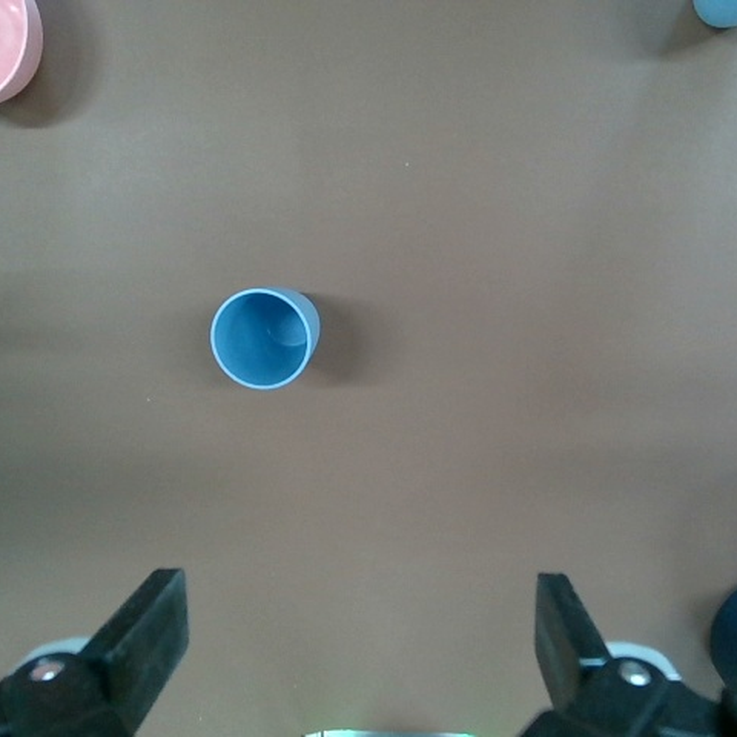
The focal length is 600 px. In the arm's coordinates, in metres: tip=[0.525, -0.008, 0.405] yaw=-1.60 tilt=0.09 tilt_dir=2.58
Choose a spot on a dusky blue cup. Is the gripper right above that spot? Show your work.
Dusky blue cup: at (267, 326)
Spot straight below the gripper: (409, 351)
Gap right in the picture ≈ -0.131 m
Gap up in the picture ≈ 0.026 m
Picture right, in the arm's axes = (cos(yaw), sin(yaw)) = (cos(-1.60), sin(-1.60)) = (-0.029, -1.000)
Picture up, in the arm's axes = (-sin(yaw), cos(yaw)) = (1.000, -0.029)
Move = gap right × picture right + gap up × picture up = -0.131 × (-0.029, -1.000) + 0.026 × (1.000, -0.029) = (0.030, 0.130) m
Target = tip + move = (0.525, -0.008) + (0.030, 0.130) = (0.555, 0.122) m
Distance to move = √(0.030² + 0.130²) = 0.133 m
Lined up (within 0.02 m)? 0.133 ≥ 0.02, so no
